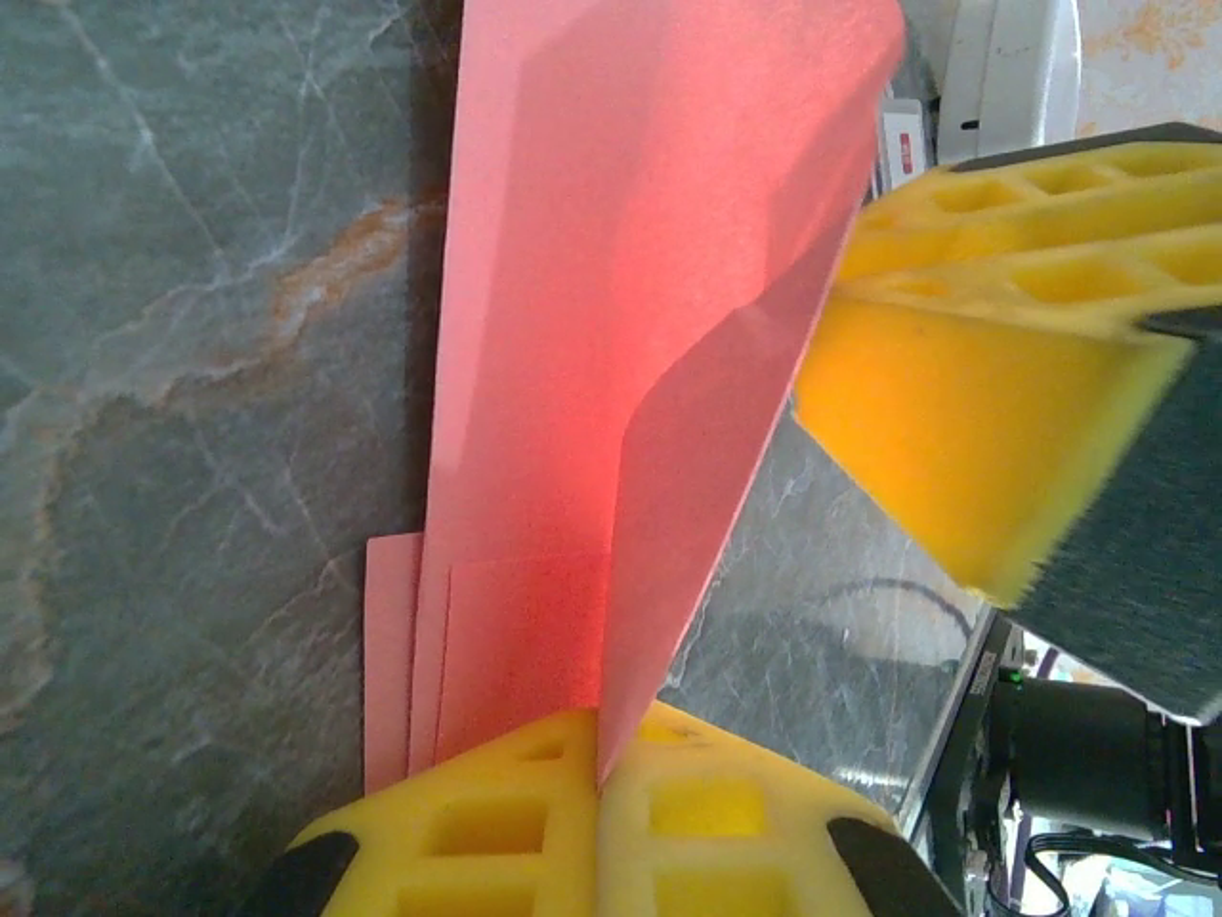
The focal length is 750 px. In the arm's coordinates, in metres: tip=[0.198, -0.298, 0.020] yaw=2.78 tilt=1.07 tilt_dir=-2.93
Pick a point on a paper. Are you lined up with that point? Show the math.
Paper: pixel (663, 157)
Spot straight below the gripper: (546, 725)
Offset right in the image: about 0.023 m
Offset up in the image: about 0.084 m
Image right, in the arm's axes = (cos(yaw), sin(yaw)) = (cos(2.78), sin(2.78)) = (-0.935, 0.354)
Image up, in the arm's axes = (-sin(yaw), cos(yaw)) = (-0.354, -0.935)
Move = offset right * image right + offset up * image up = 0.023 * (-0.935, 0.354) + 0.084 * (-0.354, -0.935) = (-0.051, -0.070) m
Target = tip + move = (0.198, -0.298) + (-0.051, -0.070) = (0.147, -0.368) m
Distance to move = sqrt((-0.051)^2 + (-0.070)^2) = 0.087 m
Lined up (within 0.02 m)? 0.087 >= 0.02, so no
